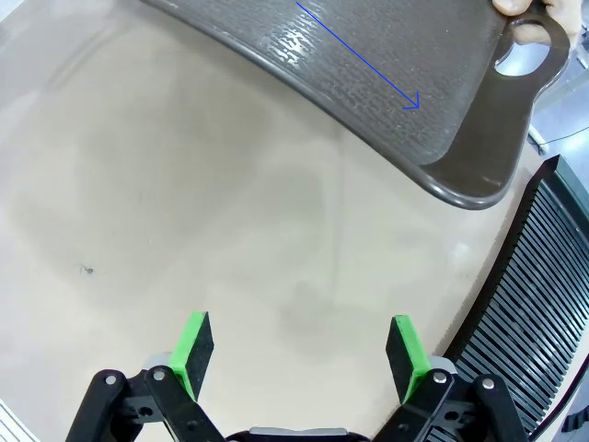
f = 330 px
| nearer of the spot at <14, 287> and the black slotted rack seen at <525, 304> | spot at <14, 287> |
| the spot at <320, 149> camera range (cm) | 29 |
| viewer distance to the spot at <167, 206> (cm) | 26 |
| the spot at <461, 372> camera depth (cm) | 25 |
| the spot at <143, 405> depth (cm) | 9 |
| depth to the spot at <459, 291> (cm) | 29 |
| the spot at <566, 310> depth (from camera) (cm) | 29 |
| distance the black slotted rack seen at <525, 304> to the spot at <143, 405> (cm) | 34 |
